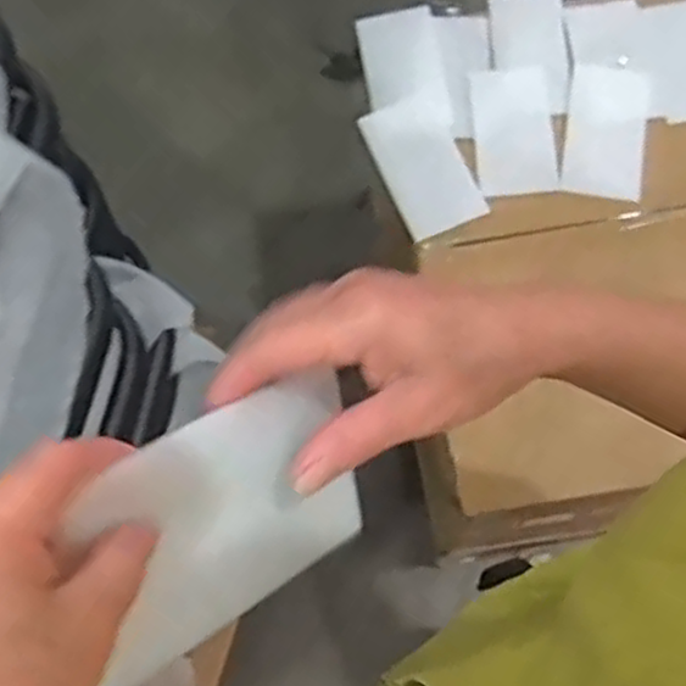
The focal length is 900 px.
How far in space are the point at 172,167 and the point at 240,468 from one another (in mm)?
1427

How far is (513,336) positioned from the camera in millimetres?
328

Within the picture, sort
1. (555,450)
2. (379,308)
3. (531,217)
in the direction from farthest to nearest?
(531,217) → (555,450) → (379,308)

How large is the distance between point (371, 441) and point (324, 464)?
0.019 m

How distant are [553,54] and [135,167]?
0.954m

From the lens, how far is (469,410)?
0.333 meters

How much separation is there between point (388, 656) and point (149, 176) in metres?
0.961

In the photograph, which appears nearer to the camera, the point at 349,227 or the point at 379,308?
the point at 379,308

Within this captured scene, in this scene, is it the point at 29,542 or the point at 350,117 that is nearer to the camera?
the point at 29,542

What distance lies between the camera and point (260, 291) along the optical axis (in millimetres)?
1719

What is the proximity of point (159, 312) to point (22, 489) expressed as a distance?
63.0 cm

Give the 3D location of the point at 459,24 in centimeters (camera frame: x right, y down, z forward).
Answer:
(12.6, -34.0, 97.0)

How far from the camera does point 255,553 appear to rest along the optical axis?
1.170 ft

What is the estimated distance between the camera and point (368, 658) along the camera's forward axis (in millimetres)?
1314

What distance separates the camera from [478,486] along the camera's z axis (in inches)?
31.17

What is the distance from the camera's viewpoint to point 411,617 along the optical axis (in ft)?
4.388

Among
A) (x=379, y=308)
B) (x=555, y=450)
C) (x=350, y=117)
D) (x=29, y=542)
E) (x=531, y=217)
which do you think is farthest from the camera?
(x=350, y=117)

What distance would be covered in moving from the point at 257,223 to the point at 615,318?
1.379m

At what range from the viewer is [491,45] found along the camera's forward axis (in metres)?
0.965

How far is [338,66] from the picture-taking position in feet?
5.385

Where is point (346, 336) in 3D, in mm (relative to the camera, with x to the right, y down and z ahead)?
(1, -2, 327)

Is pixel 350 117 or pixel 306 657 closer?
pixel 306 657

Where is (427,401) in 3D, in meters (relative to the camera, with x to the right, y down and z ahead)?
(0.031, 0.022, 0.330)
